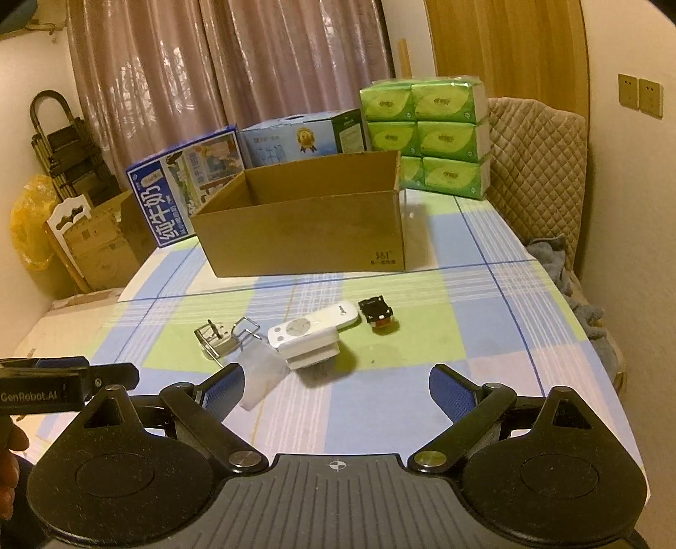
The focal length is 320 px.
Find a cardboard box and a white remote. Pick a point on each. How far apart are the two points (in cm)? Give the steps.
Cardboard box: pixel (327, 214), depth ≈ 41.7 cm
White remote: pixel (343, 313), depth ≈ 39.1 cm
Difference across the image ≈ 13.3 cm
Depth difference = 41.7 − 39.1 = 2.6 cm
Total distance = √(difference across the image² + depth difference²) = √(13.3² + 2.6²) = 13.6 cm
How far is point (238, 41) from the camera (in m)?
1.13
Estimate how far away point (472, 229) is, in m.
0.51
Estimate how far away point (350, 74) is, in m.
1.25
